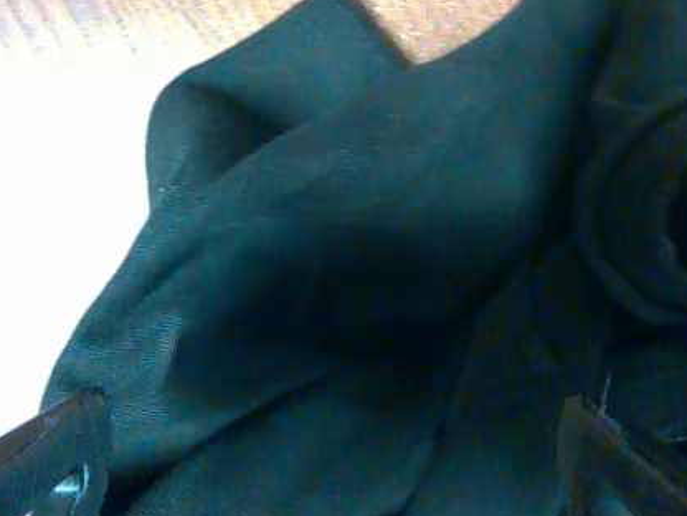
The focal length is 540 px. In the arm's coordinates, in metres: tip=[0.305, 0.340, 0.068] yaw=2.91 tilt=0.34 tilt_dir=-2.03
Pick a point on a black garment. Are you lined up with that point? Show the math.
Black garment: at (357, 315)
Where the gripper would land: (321, 348)
Gap right in the picture ~ 0.010 m
Gap up in the picture ~ 0.010 m
Picture right, in the arm's axes = (cos(yaw), sin(yaw)) = (cos(2.91), sin(2.91)) = (-0.973, 0.230)
Picture up, in the arm's axes = (-sin(yaw), cos(yaw)) = (-0.230, -0.973)
Move = gap right * picture right + gap up * picture up = 0.010 * (-0.973, 0.230) + 0.010 * (-0.230, -0.973) = (-0.012, -0.007) m
New position = tip + move = (0.305, 0.340) + (-0.012, -0.007) = (0.293, 0.333) m
Length of the move = sqrt((-0.012)**2 + (-0.007)**2) = 0.014 m
Lined up (within 0.02 m)? 0.014 < 0.02, so yes
